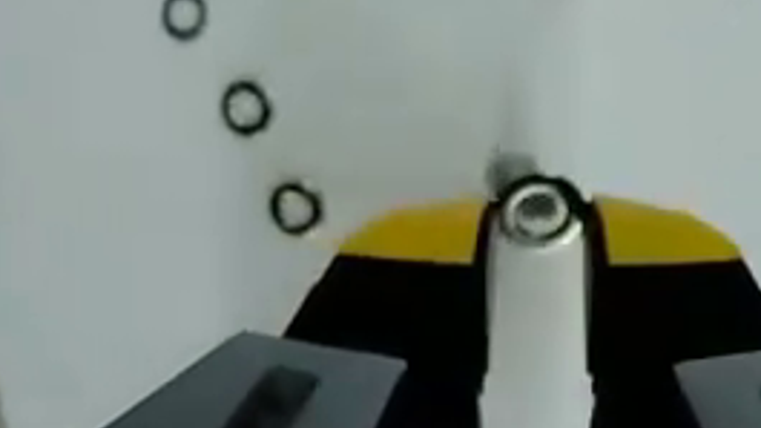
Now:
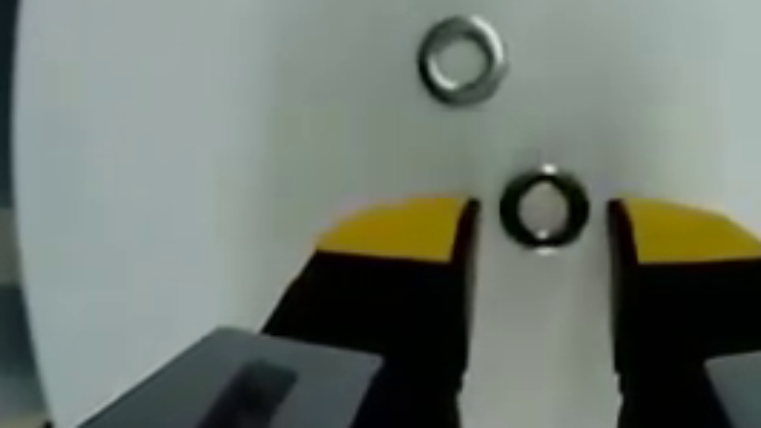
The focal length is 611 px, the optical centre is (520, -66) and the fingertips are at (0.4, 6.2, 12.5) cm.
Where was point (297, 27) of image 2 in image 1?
[152, 79]
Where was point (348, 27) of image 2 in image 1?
[182, 81]
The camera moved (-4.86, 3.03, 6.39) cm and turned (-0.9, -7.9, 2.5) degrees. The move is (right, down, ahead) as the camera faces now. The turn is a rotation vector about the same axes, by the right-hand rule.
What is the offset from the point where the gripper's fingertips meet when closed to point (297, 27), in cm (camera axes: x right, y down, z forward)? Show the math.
Same point in image 1: (152, 79)
Lens distortion: too large to triangulate
Estimated depth ≈ 13.3 cm
Right of the camera ≈ -5.1 cm
Down from the camera ≈ 2.1 cm
Offset = (right, down, depth) − fingertips = (-5.1, 2.1, 13.3) − (0.4, 6.2, 12.5) = (-5.5, -4.1, 0.8) cm
If I closed now, would that point be between the fingertips? no
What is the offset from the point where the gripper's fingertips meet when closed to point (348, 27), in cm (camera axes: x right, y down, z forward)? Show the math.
Same point in image 1: (182, 81)
Lens distortion: too large to triangulate
Estimated depth ≈ 13.3 cm
Right of the camera ≈ -3.9 cm
Down from the camera ≈ 2.1 cm
Offset = (right, down, depth) − fingertips = (-3.9, 2.1, 13.3) − (0.4, 6.2, 12.5) = (-4.3, -4.1, 0.8) cm
If I closed now, would that point be between the fingertips? no
